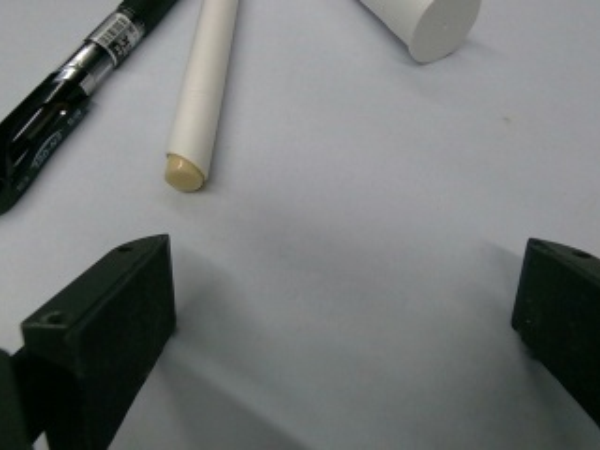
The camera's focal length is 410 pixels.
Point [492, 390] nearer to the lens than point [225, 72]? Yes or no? Yes.
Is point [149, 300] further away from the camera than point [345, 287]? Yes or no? No.
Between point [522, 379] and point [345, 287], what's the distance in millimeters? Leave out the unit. 46
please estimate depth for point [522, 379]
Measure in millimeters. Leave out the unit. 94
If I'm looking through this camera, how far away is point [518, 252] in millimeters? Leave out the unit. 109
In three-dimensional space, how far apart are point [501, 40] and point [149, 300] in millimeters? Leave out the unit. 152
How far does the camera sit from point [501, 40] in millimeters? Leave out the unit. 150
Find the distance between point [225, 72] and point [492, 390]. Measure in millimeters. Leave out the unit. 119
